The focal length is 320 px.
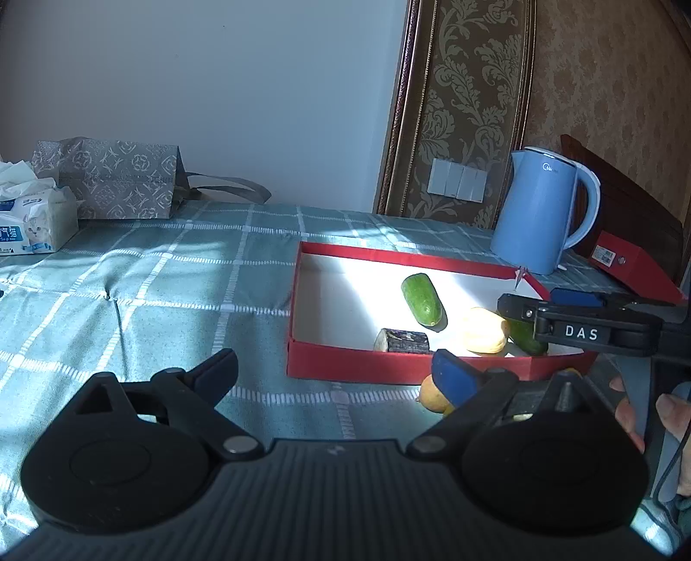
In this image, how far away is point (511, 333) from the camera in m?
0.296

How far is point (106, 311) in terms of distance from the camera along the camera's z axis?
237 mm

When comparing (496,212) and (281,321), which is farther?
(496,212)

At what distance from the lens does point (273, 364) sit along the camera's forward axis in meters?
0.232

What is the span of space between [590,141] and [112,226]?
1.433m

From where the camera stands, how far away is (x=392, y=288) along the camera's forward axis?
35.8 cm

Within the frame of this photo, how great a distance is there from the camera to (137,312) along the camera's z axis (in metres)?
0.247

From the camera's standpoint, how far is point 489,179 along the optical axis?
0.777 metres

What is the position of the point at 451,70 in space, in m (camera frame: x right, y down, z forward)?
(0.281, -0.495, 0.629)

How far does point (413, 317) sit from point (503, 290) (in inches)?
6.99

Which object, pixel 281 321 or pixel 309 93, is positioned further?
pixel 309 93

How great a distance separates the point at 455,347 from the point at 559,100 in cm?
102.1

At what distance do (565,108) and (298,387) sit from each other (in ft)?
3.838

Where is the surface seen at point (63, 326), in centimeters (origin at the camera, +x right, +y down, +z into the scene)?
(-23.7, 4.6, 20.3)

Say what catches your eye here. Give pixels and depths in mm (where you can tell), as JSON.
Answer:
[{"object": "blue kettle", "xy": [535, 212], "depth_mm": 505}, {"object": "yellow pepper", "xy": [483, 330], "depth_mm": 276}, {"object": "patterned grey bag", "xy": [117, 179], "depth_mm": 407}, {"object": "red-rimmed white tray", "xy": [346, 365], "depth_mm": 214}, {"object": "red box", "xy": [630, 268]}, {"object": "tissue pack", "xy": [33, 225]}]

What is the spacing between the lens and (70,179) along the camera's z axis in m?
0.363

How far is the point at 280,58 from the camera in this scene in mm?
607

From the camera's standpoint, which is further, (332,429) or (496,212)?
(496,212)
